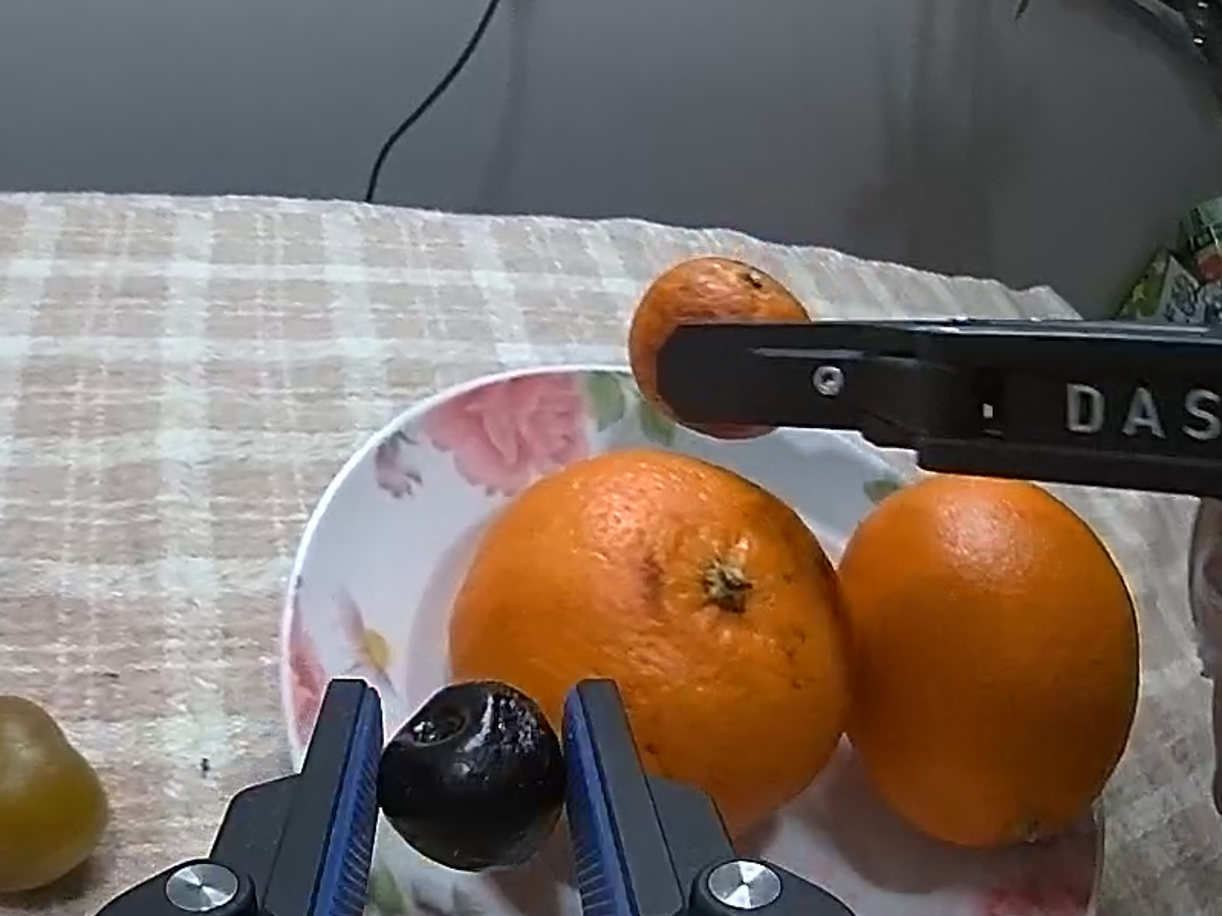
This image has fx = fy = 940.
If a printed copy of the photo were rotated by 180 degrees twice, where would the checked cloth located at column 34, row 369 be, left or right? Left
Suppose a robot drags the flowered plate located at column 370, row 522 a little to the left. Relative to the image, is that toward the centre or away from the centre? Away from the centre
